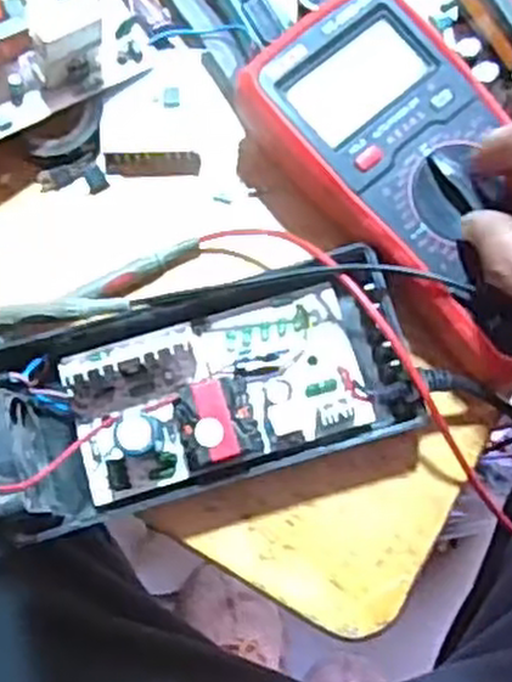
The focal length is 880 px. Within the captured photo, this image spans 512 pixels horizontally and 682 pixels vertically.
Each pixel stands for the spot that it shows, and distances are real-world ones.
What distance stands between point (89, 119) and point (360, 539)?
233 millimetres

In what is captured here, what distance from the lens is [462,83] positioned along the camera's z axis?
0.39 meters

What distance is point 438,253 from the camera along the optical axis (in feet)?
1.23

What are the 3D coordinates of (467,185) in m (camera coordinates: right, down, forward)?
(0.092, -0.068, 0.376)

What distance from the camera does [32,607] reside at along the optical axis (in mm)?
484

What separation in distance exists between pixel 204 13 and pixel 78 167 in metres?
0.10

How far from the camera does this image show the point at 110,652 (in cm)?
49.0

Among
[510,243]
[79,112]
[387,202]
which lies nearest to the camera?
[510,243]

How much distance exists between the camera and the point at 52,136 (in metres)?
0.41

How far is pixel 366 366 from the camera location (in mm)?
401

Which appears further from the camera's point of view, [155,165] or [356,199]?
[155,165]

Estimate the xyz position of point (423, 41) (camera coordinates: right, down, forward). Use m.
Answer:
(0.076, -0.136, 0.387)

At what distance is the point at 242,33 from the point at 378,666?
64.7cm

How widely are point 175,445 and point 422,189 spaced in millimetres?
156

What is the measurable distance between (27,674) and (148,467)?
0.559ft

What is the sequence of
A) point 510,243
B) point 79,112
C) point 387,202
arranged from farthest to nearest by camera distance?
1. point 79,112
2. point 387,202
3. point 510,243

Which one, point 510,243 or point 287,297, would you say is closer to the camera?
point 510,243

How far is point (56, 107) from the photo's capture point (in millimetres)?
407

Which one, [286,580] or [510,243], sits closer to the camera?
[510,243]

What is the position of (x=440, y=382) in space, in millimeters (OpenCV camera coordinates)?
(80, 18, 379)

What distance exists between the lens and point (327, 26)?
15.18 inches

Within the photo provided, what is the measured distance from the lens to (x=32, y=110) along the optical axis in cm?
40.5

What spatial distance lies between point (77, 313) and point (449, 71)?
199 mm
